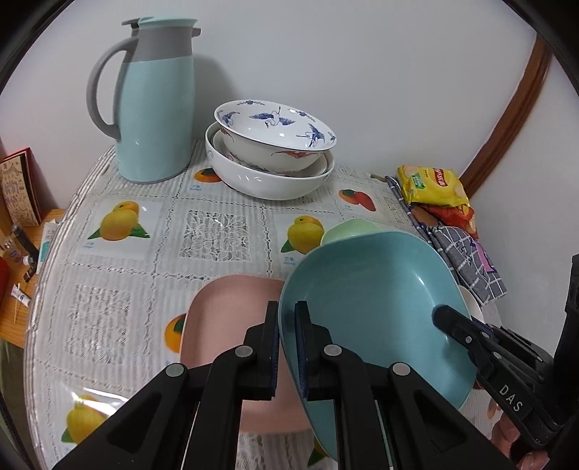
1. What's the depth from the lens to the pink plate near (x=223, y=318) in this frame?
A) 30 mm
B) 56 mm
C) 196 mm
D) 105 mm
C) 196 mm
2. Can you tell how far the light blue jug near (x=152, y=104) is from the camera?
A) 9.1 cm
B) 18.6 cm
B) 18.6 cm
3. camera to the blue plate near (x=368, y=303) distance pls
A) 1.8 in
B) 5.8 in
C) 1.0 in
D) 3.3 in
B) 5.8 in
